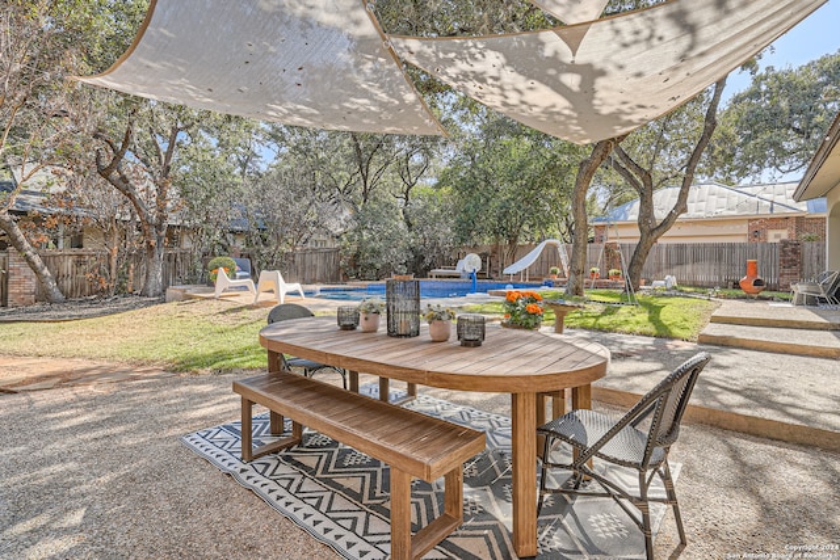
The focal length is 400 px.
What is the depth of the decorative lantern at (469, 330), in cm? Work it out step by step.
Edge pixels: (471, 314), (471, 347)
Physical size ≈ 17.3 cm
Size in pixels = 347 − 314 = 33 px
Depth = focal length × physical size / size in pixels = 400 × 17.3 / 33 = 209.7 cm
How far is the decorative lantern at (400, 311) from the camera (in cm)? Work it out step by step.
Edge pixels: (402, 278), (403, 337)
Physical size ≈ 34.7 cm
Size in pixels = √((403 − 402)² + (337 − 278)²) = 59 px
Depth = focal length × physical size / size in pixels = 400 × 34.7 / 59 = 235.3 cm
